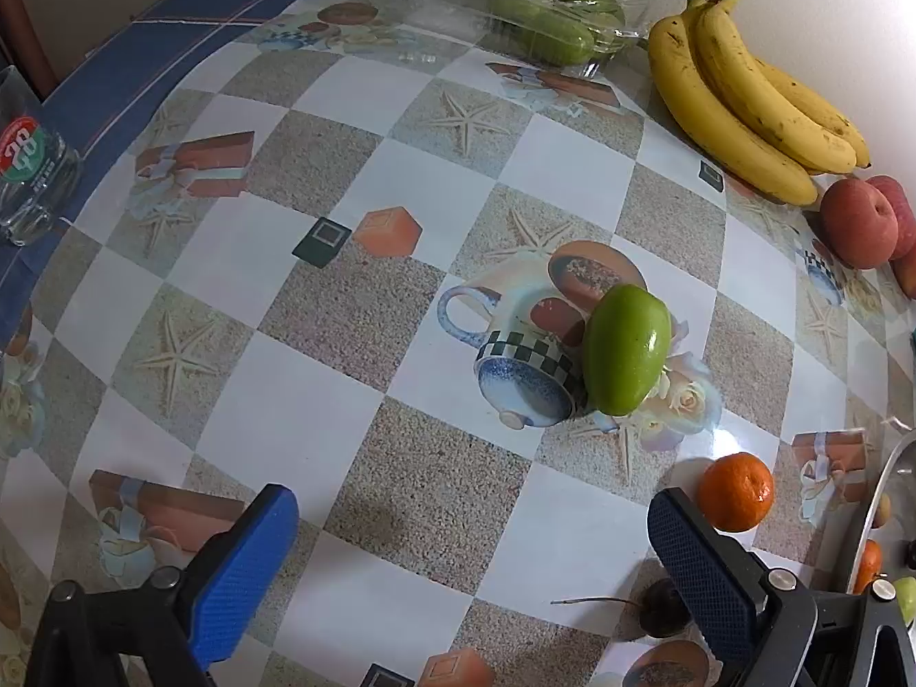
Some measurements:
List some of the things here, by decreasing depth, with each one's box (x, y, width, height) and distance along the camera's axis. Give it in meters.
green lime: [530, 12, 64, 55], 0.218 m
green mango: [582, 284, 89, 132], 0.155 m
dark cherry: [640, 578, 51, 60], 0.141 m

